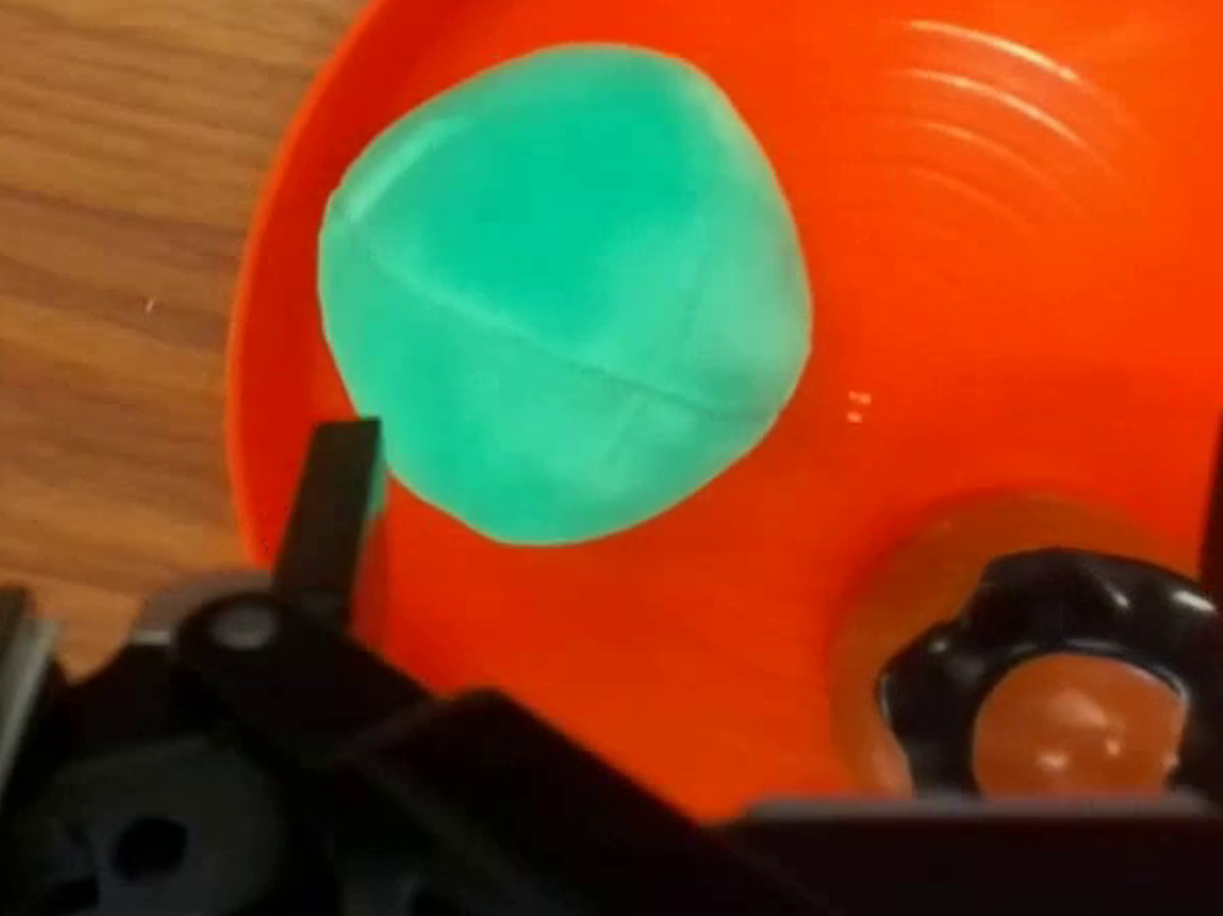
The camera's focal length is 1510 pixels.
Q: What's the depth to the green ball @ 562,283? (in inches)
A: 7.2 in.
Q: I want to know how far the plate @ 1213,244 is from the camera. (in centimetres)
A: 22.2 cm.
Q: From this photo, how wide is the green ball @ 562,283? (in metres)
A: 0.059 m.
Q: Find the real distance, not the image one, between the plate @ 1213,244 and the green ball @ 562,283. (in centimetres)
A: 10.4 cm.
